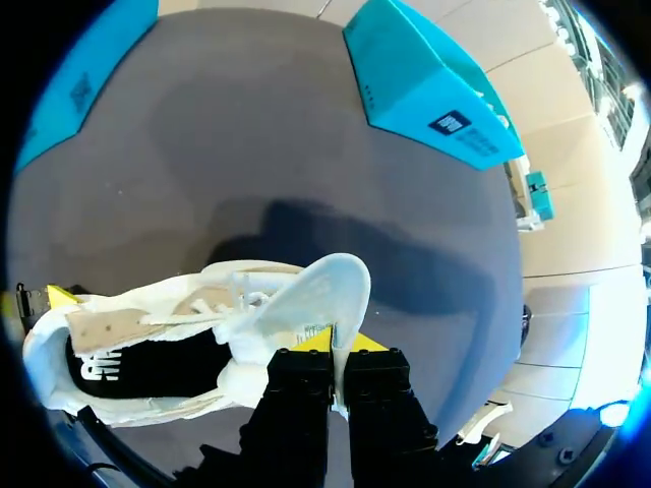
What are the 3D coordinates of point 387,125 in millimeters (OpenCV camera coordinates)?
(66, -175, 260)

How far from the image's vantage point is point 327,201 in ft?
0.708

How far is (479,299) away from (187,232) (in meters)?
0.471

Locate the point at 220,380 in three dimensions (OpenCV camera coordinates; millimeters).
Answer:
(-94, 103, 126)

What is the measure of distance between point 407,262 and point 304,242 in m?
0.135

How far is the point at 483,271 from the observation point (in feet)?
1.220

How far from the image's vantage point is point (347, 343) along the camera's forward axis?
0.094 m

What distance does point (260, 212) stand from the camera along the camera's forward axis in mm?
183

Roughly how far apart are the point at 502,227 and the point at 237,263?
622 millimetres

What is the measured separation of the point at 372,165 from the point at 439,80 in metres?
0.139

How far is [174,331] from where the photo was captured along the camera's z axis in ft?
0.362

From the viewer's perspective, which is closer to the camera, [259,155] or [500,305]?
[259,155]

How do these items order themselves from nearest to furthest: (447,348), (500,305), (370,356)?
(370,356)
(447,348)
(500,305)

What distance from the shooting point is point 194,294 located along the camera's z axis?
12.4 centimetres

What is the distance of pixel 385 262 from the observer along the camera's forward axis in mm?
243

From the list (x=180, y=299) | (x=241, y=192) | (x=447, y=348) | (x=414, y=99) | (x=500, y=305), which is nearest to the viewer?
(x=180, y=299)

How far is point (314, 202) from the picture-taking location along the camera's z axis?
209 mm

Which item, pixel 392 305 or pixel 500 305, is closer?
pixel 392 305

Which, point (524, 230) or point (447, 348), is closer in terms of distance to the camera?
point (447, 348)

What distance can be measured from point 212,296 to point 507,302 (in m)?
0.644

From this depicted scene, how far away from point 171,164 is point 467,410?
2.222 ft

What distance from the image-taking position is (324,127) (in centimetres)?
22.5

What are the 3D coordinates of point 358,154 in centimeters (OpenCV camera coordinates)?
(2.3, -11.7, 24.3)
